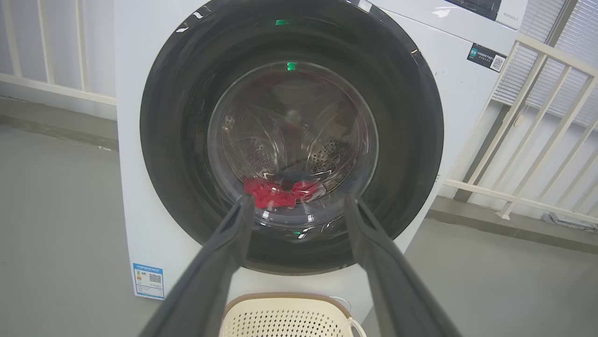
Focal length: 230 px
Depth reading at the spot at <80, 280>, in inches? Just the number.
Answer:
20.9
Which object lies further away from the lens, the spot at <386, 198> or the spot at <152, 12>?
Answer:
spot at <386, 198>
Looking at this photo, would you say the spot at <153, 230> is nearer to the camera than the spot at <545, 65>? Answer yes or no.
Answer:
Yes
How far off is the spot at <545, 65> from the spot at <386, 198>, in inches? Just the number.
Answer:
52.2
